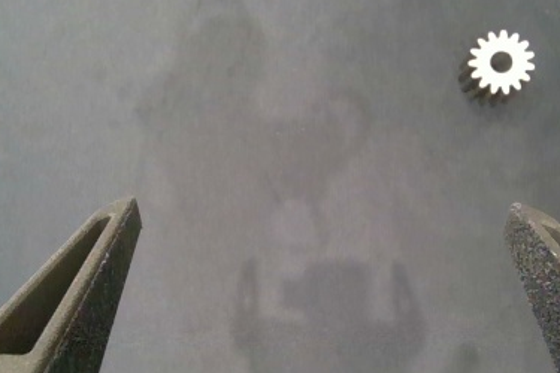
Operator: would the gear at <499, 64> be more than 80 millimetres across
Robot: no
